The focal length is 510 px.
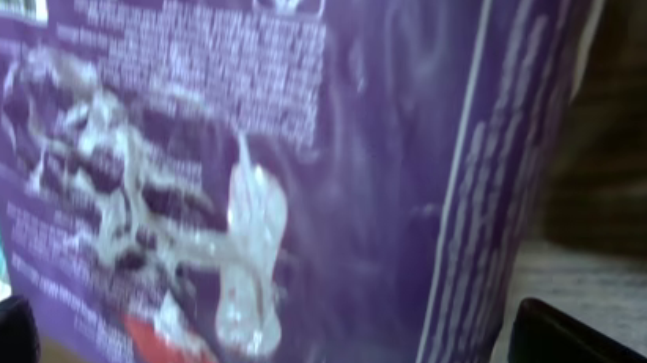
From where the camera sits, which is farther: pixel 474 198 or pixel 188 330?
pixel 188 330

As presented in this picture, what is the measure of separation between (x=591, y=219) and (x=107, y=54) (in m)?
0.10

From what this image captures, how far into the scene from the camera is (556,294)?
0.12m

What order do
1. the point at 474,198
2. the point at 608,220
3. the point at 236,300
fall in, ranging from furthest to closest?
the point at 608,220, the point at 236,300, the point at 474,198

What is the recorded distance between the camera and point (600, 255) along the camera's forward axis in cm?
11.3

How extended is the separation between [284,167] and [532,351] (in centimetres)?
5.6

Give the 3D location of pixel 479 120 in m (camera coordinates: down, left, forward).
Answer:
(-0.007, -0.018, 0.060)

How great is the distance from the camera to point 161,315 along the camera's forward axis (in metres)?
0.10

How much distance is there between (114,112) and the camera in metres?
0.08

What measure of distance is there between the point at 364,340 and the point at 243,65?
0.04m

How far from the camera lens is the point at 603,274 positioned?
0.373 ft

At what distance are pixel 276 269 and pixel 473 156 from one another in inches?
1.34

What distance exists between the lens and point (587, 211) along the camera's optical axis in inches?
4.34

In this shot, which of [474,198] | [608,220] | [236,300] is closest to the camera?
[474,198]

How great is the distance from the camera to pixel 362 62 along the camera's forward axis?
0.197 feet

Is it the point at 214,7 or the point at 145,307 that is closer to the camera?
the point at 214,7

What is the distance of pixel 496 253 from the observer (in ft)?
0.23

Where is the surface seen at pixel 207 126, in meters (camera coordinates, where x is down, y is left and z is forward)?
(-0.008, 0.017, 0.075)

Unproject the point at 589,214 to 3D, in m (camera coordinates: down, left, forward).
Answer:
(0.006, -0.054, 0.110)

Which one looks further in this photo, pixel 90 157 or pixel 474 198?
pixel 90 157

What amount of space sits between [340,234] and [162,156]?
0.107ft

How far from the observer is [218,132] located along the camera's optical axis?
0.243 feet
